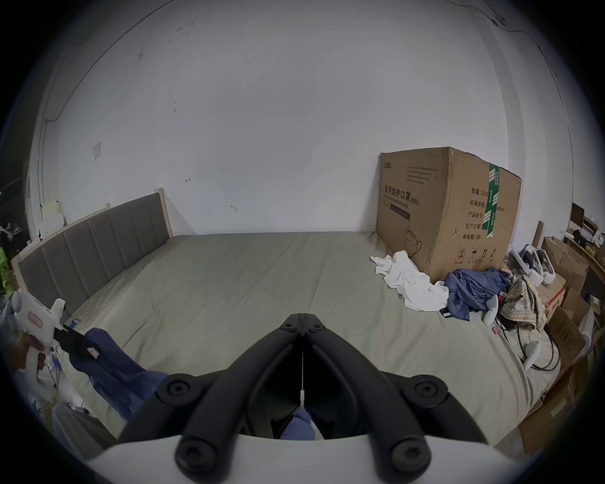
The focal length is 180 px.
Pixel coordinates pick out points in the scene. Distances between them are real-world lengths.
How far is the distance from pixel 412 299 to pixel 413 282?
0.246 ft

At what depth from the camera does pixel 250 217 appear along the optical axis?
1123mm

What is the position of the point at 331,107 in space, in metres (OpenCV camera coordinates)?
(0.167, -0.777, 0.831)

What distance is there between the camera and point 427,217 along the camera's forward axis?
0.535 m

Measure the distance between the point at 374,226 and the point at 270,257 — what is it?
0.714m

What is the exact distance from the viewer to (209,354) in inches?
13.61

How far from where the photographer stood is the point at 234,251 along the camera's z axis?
88.3 centimetres

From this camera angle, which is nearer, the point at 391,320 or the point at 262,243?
the point at 391,320

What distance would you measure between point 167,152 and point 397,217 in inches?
60.01

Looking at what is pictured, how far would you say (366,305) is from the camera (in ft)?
1.655

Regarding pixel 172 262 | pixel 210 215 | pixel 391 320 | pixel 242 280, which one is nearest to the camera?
pixel 391 320

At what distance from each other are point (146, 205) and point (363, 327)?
1.373 metres

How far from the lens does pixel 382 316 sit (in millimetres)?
456

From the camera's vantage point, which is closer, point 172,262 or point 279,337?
point 279,337

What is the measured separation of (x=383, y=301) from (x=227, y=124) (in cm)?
121.4

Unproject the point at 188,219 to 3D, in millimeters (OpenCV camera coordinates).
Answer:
(-831, -170, 1140)

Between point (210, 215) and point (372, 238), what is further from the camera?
point (210, 215)

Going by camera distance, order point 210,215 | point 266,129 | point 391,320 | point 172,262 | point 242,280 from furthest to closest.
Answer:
point 210,215, point 266,129, point 172,262, point 242,280, point 391,320

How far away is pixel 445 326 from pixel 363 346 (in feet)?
0.871

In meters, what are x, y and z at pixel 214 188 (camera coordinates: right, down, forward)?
(-0.578, -0.357, 1.051)

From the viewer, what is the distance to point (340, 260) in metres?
0.765

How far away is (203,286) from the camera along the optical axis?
0.598m

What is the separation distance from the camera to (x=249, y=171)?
3.302 feet
